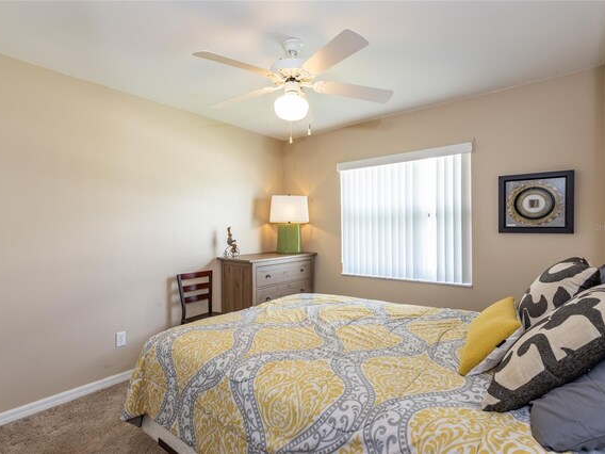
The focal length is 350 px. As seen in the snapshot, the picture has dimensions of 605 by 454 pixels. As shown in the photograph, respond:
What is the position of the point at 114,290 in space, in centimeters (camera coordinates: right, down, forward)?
(-158, 53, 286)

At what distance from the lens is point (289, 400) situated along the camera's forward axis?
128 cm

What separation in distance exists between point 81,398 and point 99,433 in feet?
1.99

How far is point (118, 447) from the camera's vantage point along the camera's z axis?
6.62 feet

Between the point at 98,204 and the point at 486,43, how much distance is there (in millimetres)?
3029

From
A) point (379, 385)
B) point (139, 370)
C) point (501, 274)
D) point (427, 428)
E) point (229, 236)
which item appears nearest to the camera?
point (427, 428)

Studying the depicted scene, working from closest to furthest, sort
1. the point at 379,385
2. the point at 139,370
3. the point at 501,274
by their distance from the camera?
1. the point at 379,385
2. the point at 139,370
3. the point at 501,274

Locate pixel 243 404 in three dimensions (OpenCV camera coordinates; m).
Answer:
(-0.24, 0.71, 1.37)

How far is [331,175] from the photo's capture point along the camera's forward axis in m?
4.10

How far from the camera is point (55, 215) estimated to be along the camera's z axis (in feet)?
8.25

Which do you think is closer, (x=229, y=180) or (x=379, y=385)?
(x=379, y=385)

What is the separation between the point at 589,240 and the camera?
268cm

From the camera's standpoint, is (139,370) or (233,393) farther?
(139,370)

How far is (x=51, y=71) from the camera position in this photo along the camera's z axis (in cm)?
248

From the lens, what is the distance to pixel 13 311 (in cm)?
230

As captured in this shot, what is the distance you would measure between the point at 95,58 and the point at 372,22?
6.04ft

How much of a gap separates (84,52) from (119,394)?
250cm

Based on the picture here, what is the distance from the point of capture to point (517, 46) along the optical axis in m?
2.28

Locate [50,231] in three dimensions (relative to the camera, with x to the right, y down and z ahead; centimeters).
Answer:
(-185, 4, 248)

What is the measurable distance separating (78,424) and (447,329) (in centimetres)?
244

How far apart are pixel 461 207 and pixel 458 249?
1.31ft

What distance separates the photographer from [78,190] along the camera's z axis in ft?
8.65

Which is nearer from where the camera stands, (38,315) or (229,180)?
(38,315)
